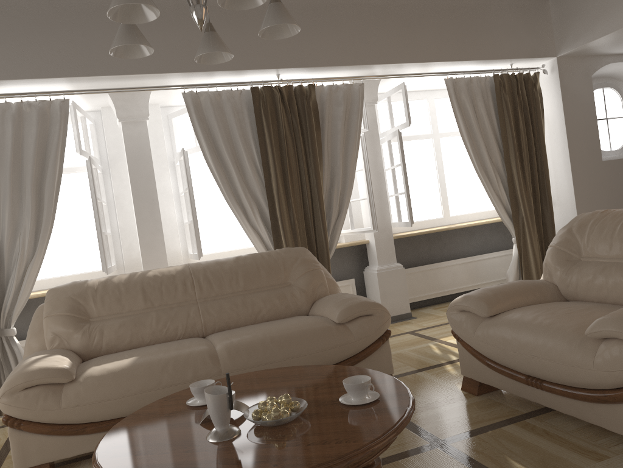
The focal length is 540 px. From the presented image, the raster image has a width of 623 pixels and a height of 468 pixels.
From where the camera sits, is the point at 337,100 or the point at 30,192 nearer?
the point at 30,192

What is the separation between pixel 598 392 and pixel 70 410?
93.4 inches

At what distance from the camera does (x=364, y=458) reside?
157 cm

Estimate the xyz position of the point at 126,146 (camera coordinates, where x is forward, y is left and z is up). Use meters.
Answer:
(4.41, 1.51, 0.71)

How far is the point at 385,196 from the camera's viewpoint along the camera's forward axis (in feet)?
17.0

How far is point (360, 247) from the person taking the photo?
18.0ft

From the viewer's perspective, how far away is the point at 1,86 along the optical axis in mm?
3778

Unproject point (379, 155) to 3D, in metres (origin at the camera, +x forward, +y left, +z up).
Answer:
(5.17, -0.65, 0.76)

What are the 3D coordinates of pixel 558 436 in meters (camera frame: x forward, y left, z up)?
(2.32, -1.06, -0.87)

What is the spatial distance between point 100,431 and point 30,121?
2.34m

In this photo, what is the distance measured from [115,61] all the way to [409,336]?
3117 millimetres

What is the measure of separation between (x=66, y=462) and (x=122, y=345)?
2.22 feet

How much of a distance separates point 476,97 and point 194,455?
14.6 feet

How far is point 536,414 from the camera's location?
8.45 feet

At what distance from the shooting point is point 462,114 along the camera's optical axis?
5053 mm

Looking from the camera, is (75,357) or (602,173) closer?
(75,357)

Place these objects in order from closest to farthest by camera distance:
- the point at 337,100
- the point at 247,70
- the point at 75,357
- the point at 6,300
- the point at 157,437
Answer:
the point at 157,437, the point at 75,357, the point at 6,300, the point at 247,70, the point at 337,100

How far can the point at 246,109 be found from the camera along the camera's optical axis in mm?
4381

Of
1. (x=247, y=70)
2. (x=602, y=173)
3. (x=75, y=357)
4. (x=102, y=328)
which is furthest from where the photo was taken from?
(x=602, y=173)

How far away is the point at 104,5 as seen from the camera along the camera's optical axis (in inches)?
152

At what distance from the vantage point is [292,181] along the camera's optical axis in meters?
4.44

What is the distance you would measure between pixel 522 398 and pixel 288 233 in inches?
85.5

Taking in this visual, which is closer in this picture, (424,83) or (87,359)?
(87,359)
